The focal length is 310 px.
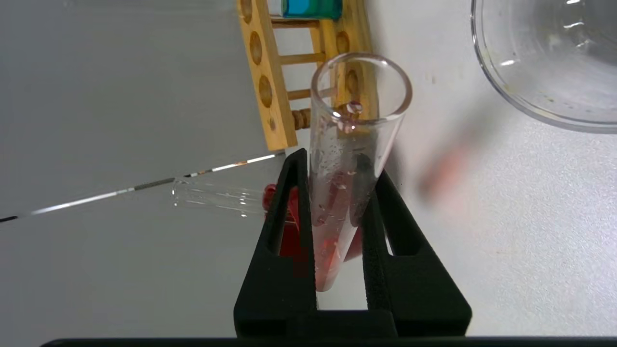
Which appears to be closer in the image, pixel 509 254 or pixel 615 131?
pixel 615 131

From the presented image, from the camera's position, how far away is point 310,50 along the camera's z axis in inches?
12.49

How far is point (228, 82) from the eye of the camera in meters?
0.412

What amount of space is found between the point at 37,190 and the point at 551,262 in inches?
17.84

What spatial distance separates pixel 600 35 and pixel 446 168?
0.327 ft

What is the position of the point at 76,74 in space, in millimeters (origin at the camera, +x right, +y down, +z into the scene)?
(-255, -107, 343)

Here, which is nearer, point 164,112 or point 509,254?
point 509,254

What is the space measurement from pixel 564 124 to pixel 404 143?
0.126 meters

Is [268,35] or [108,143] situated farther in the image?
[108,143]

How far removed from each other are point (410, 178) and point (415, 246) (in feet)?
0.516

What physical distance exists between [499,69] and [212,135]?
0.345m

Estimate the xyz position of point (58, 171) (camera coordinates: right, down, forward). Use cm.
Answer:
(-27.3, 0.0, 34.0)

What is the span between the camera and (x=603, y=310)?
0.145 m

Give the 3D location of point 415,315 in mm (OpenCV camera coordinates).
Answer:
(24, 31, 66)

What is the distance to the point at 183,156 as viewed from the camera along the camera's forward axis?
0.393 metres

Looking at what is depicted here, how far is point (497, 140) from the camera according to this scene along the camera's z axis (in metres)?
0.169

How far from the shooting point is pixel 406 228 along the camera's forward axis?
0.297 feet

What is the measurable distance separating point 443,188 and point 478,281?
64 mm

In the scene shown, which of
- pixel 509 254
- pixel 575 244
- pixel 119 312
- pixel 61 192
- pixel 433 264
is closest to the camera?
pixel 433 264

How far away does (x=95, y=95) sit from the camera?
13.84 inches

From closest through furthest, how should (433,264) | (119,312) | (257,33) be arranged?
(433,264) < (257,33) < (119,312)

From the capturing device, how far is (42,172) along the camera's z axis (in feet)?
1.097

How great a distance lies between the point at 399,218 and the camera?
0.312 feet
